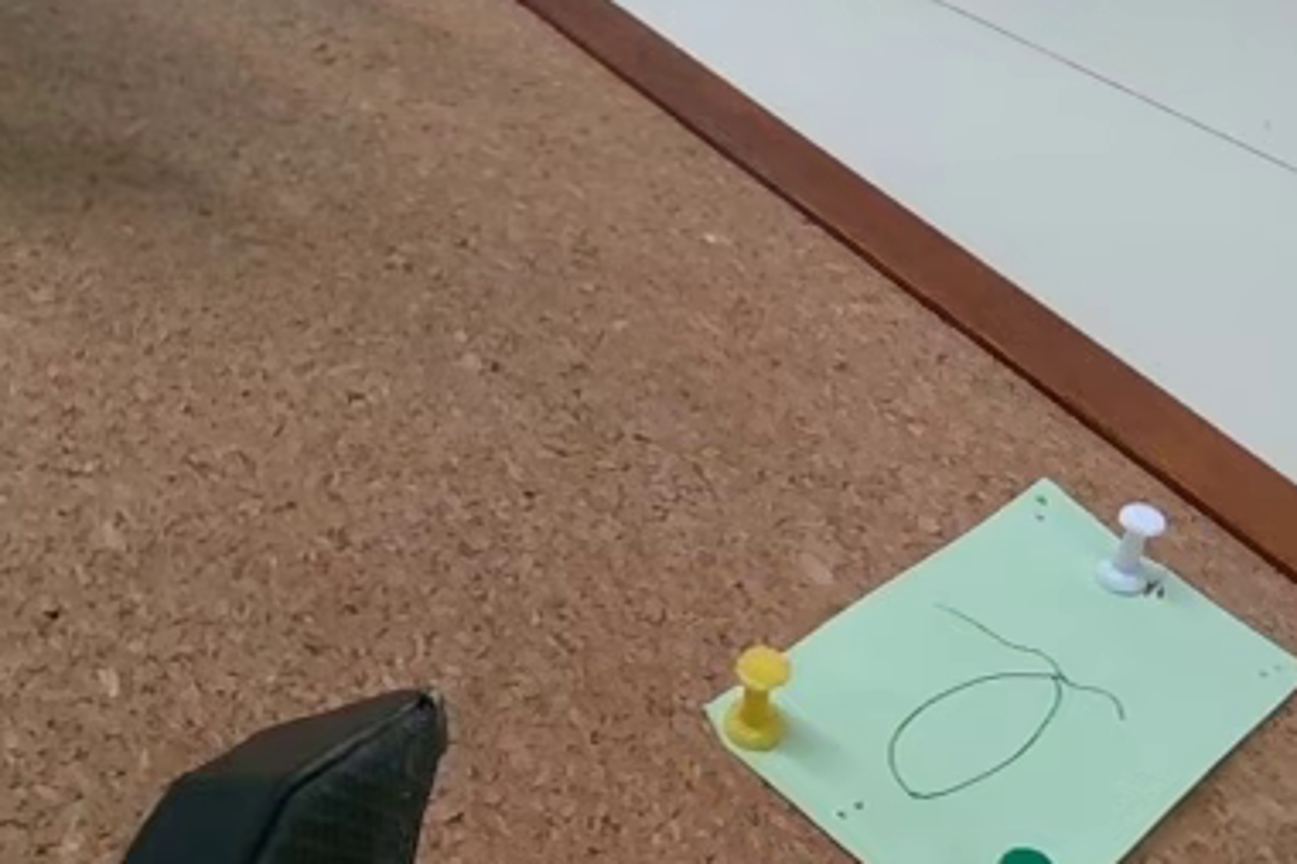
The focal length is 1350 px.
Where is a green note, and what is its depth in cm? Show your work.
Position in the image: (1012, 722)
Opposite edges: (881, 586), (1146, 827)
Size in pixels = sqrt((1146 - 881)**2 + (827 - 586)**2) = 358 px
Actual size ~ 4.9 cm
Depth = focal length * actual size / size in pixels = 1350 * 4.9 / 358 = 18.5 cm
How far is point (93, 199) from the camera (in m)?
0.226
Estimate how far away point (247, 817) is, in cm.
7.4
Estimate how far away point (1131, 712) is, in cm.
18.1
